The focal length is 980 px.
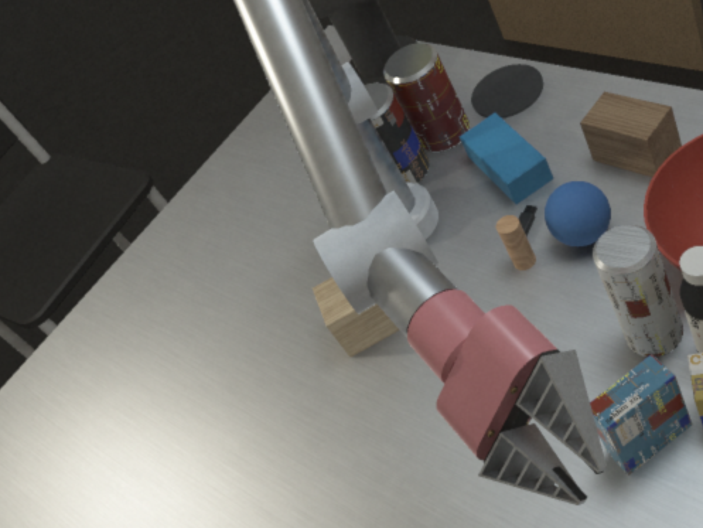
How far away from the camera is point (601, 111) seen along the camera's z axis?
3.334ft

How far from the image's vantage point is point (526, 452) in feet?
1.829

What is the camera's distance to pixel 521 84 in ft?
3.886

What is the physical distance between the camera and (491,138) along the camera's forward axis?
1.099m

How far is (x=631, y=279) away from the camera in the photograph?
0.793 metres

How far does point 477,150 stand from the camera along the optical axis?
1.095 m

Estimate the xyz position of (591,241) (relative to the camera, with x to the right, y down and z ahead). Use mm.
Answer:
(240, -22, 966)

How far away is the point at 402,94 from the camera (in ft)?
3.640

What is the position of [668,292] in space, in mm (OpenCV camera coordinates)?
(272, 25, 829)

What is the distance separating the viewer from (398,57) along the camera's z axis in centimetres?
112.1

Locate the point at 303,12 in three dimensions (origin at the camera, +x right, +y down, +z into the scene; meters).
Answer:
(-0.034, -0.178, 0.689)

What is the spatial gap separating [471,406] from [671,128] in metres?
0.540

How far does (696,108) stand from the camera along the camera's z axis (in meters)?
1.044
